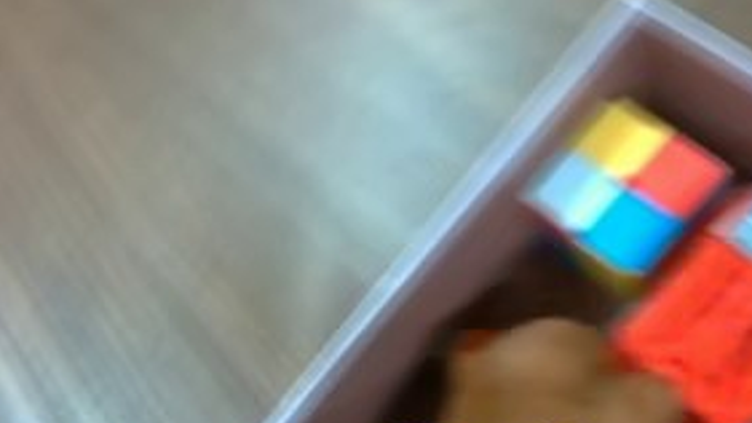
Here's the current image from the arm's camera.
Edge to edge, the coloured block at (681, 180) spans 23 mm.
Relative to the camera, the coloured block at (681, 180) sits at a depth of 305 mm.
